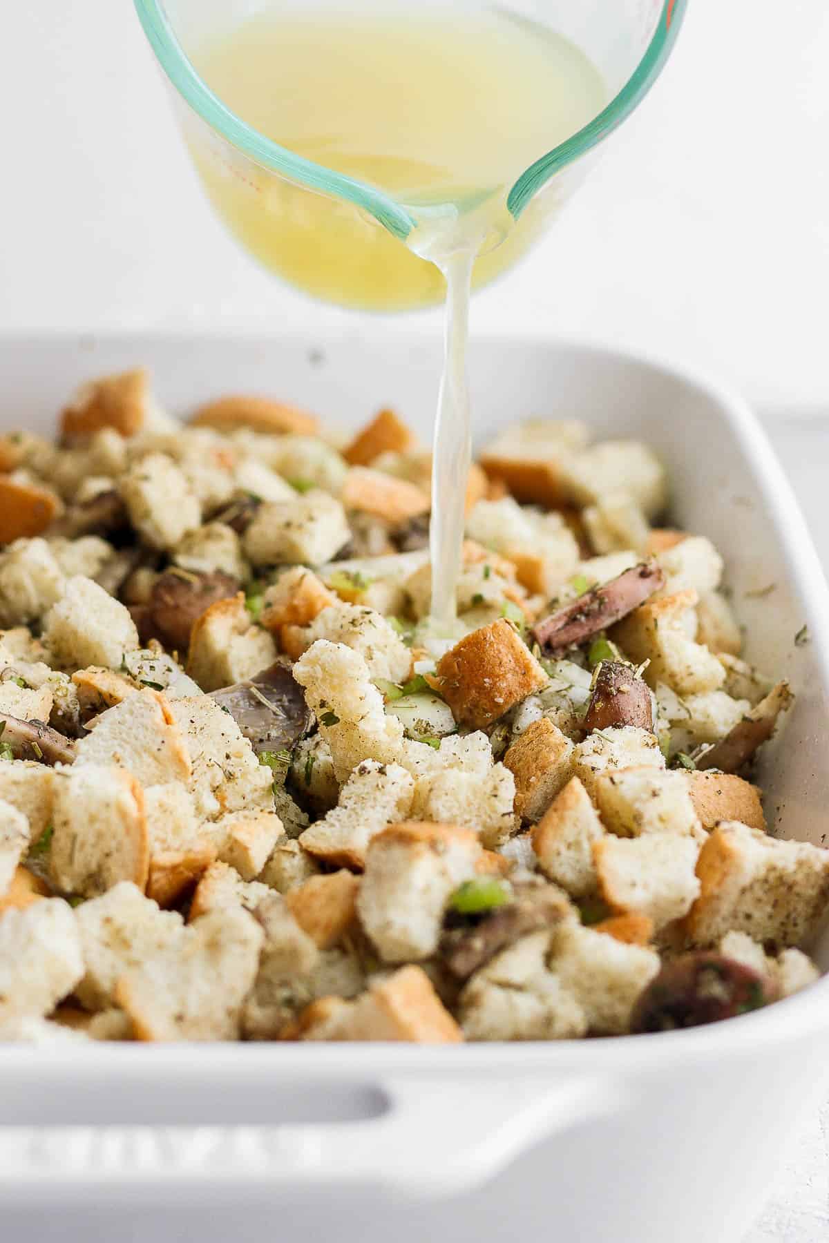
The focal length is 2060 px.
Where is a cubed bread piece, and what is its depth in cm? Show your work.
Pixel: (194, 980)
Edges: (136, 1032), (259, 926)
Size in the image = √((259 − 136)² + (1032 − 926)²) = 162 px
True size ≈ 2.9 cm
Depth = focal length × true size ÷ size in the image = 2060 × 2.9 ÷ 162 = 36.9 cm
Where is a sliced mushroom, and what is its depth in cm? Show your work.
Pixel: (700, 994)
Edges: (634, 1007), (772, 980)
Size in the image = √((772 − 634)² + (1007 − 980)²) = 141 px
True size ≈ 2.5 cm
Depth = focal length × true size ÷ size in the image = 2060 × 2.5 ÷ 141 = 36.5 cm
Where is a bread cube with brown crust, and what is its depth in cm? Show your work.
Pixel: (383, 1013)
Edges: (298, 1020), (446, 1009)
Size in the image = √((446 − 298)² + (1020 − 1009)²) = 148 px
True size ≈ 2.5 cm
Depth = focal length × true size ÷ size in the image = 2060 × 2.5 ÷ 148 = 34.8 cm
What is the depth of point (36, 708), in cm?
44.7
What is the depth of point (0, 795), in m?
0.40
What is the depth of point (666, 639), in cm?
48.3
